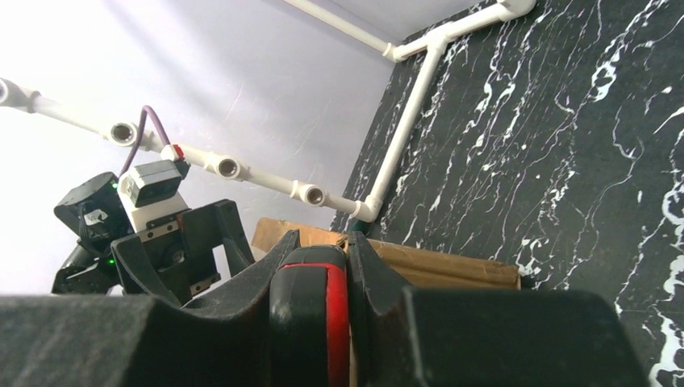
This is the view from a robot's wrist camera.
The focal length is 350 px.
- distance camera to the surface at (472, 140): 500 mm
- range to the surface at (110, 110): 753 mm
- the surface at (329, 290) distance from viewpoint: 87 mm
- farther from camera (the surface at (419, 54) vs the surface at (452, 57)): the surface at (419, 54)
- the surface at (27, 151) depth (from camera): 728 mm
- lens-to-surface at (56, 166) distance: 747 mm
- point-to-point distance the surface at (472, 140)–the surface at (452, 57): 214 mm
